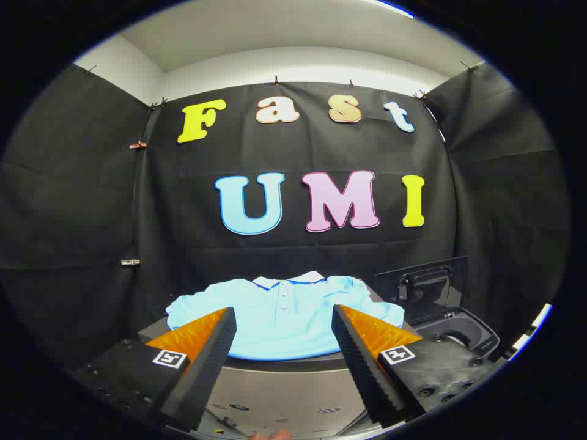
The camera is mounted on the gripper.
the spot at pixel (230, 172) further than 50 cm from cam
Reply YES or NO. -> YES.
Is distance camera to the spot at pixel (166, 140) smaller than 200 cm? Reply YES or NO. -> YES.
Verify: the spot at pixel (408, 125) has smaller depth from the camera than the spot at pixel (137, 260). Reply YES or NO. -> NO.
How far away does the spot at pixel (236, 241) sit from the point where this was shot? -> Roughly 87.2 cm.
